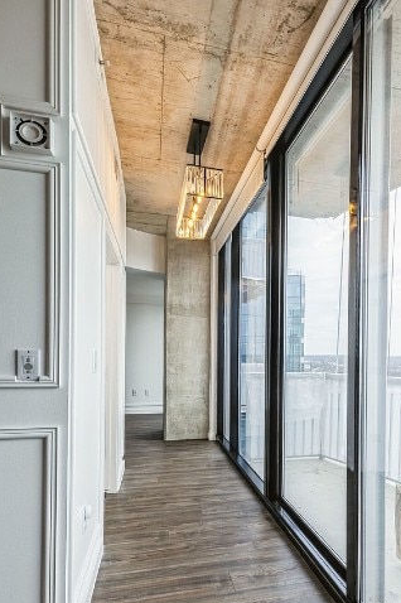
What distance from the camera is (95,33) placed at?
247cm

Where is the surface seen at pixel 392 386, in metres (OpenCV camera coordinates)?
(0.86, 0.38, 1.69)

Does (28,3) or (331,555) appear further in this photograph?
(331,555)

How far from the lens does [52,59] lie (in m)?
1.76

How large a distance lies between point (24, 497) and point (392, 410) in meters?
1.57

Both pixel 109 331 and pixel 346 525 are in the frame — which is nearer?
pixel 346 525

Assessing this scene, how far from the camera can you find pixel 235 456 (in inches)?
184

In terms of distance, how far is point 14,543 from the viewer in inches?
61.9

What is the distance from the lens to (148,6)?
2414mm

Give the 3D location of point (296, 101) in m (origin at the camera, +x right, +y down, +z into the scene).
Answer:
(0.65, -1.30, 2.75)

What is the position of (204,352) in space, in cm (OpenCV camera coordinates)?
(9, 78, 593)

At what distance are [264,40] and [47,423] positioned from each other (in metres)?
2.45

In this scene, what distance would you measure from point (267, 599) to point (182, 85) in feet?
10.8

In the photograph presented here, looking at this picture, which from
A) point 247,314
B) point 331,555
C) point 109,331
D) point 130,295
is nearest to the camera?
point 331,555

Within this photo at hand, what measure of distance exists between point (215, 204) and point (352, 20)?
1799 mm

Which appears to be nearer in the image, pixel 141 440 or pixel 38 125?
pixel 38 125

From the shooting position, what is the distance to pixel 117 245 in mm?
3731

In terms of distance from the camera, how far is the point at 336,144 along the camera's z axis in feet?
8.06

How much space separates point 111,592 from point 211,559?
0.61 m

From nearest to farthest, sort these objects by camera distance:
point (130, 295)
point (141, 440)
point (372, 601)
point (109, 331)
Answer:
1. point (372, 601)
2. point (109, 331)
3. point (141, 440)
4. point (130, 295)

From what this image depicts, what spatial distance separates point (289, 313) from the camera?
318cm

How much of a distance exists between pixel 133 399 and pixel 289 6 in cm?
715

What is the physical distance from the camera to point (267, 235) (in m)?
3.51
